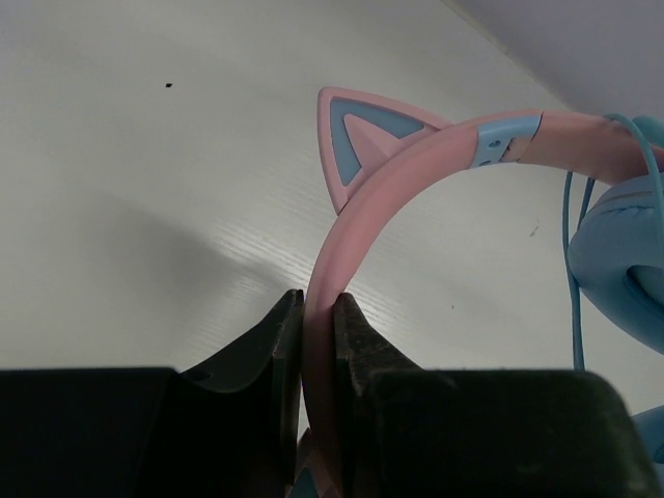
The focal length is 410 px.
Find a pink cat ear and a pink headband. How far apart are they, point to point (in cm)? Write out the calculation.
Pink cat ear: at (365, 129), depth ≈ 14.9 cm
Pink headband: at (591, 145), depth ≈ 14.4 cm
Offset across the image ≈ 8.1 cm
Depth offset = 14.9 - 14.4 = 0.5 cm
Distance = √(offset across the image² + depth offset²) = √(8.1² + 0.5²) = 8.1 cm
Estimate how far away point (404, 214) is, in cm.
35.5
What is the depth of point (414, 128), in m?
0.151
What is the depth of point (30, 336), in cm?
22.2
